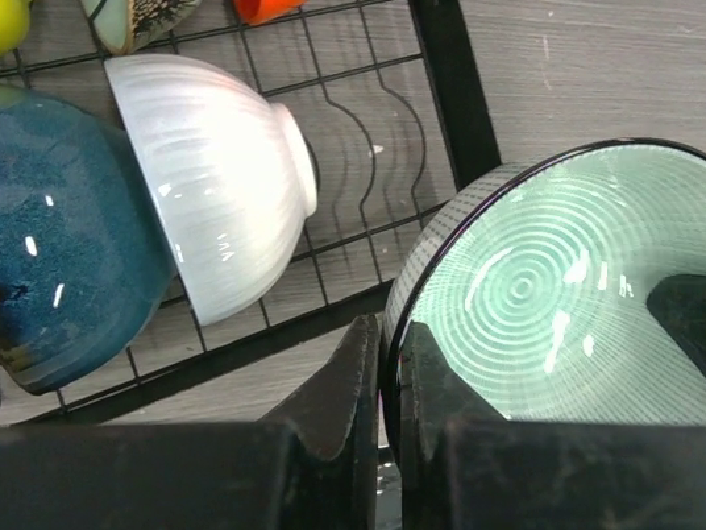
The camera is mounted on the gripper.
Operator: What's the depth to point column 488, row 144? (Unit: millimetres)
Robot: approximately 314 mm
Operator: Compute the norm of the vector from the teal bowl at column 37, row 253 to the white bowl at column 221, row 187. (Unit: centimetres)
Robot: approximately 6.3 cm
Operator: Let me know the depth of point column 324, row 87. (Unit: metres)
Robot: approximately 0.333 m
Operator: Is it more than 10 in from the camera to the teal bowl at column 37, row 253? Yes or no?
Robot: no
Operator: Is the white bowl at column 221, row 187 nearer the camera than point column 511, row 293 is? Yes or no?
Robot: no
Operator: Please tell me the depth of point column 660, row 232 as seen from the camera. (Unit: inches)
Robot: approximately 6.1 in
